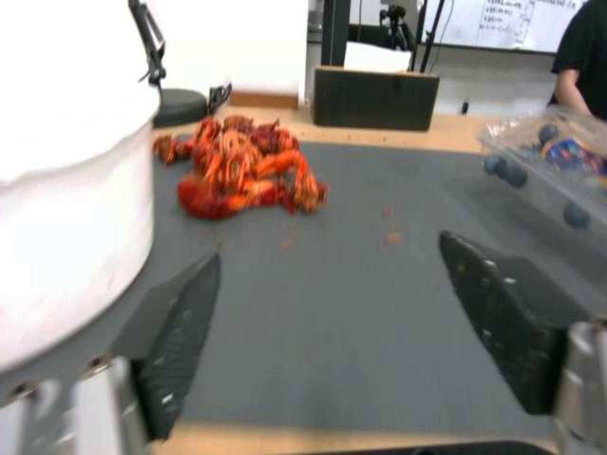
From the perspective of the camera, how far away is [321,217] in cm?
31.5

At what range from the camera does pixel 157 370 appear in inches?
3.05

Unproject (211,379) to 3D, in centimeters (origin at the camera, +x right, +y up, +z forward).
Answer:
(-5.1, -6.2, 17.2)

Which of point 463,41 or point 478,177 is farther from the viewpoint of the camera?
point 463,41

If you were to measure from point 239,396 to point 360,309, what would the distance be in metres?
0.095

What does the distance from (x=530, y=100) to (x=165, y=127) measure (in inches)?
126.98

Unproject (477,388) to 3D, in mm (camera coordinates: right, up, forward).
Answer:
(101, -67, 176)

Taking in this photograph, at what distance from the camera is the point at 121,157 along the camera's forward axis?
0.581ft

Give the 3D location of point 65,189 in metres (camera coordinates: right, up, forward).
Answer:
(-0.117, 0.016, 0.151)

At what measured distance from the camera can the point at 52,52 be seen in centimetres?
67.7

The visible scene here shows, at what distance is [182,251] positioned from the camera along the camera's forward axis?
0.257 metres

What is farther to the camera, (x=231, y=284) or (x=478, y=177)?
(x=478, y=177)

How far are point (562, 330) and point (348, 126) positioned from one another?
1.728ft

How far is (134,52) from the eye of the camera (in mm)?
679

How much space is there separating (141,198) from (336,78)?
41.5 cm

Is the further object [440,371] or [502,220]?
[502,220]

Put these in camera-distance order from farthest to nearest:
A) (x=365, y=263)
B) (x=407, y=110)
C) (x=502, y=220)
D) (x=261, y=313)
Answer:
1. (x=407, y=110)
2. (x=502, y=220)
3. (x=365, y=263)
4. (x=261, y=313)

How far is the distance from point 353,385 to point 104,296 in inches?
6.36

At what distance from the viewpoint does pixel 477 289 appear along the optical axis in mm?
106

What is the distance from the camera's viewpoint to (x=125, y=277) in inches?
8.38

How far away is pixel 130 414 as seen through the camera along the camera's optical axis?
70 mm

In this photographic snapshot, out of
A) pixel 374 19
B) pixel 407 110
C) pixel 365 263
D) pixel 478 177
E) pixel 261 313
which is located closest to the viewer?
pixel 261 313
